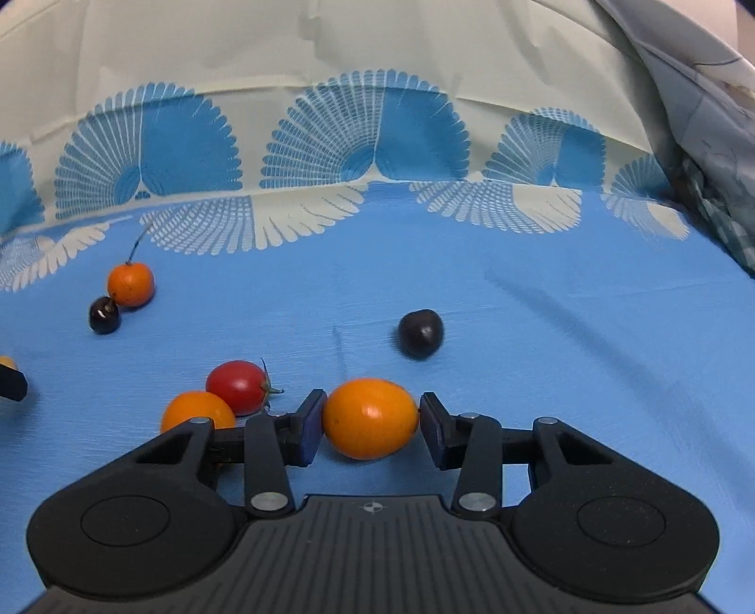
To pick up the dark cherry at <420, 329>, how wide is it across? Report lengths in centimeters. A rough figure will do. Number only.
3

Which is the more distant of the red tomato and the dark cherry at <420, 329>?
dark cherry

